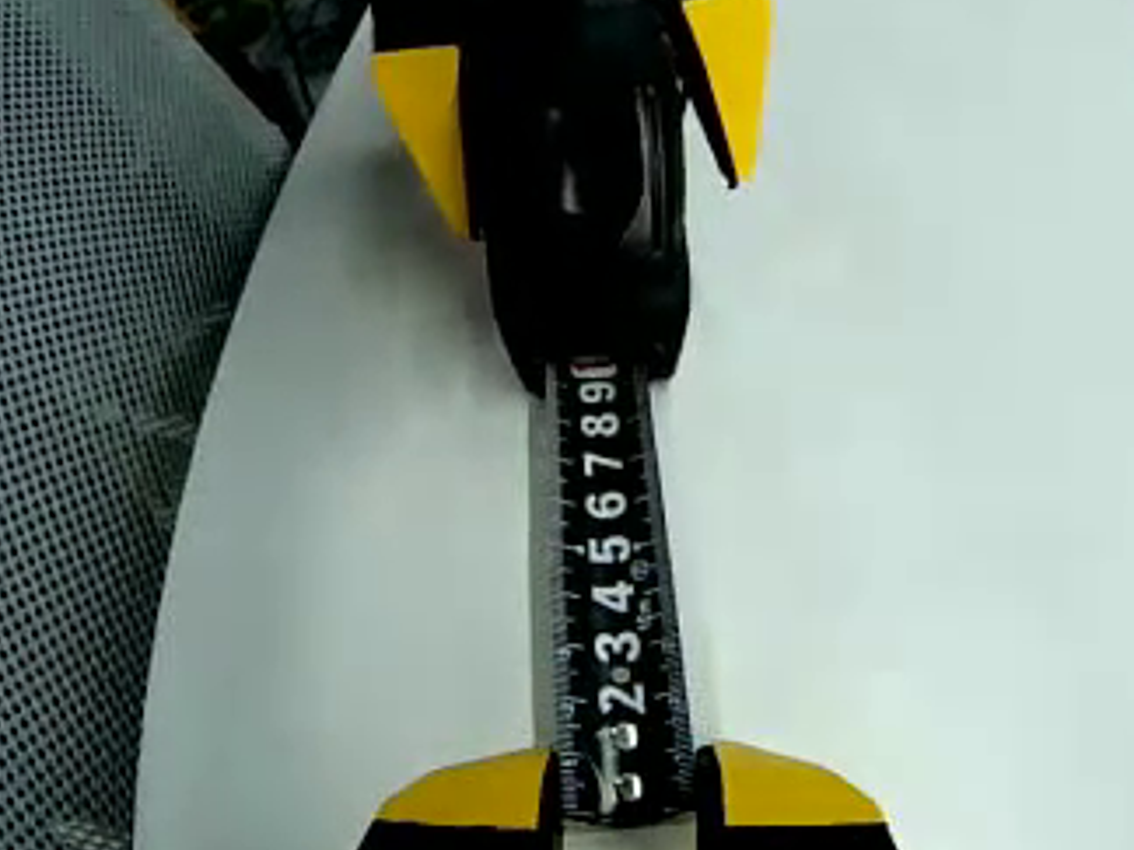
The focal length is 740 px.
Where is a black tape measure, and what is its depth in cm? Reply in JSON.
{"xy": [617, 659], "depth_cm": 12.5}
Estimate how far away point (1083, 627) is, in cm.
13.5
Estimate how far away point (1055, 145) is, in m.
0.253
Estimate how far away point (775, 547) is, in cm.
15.1
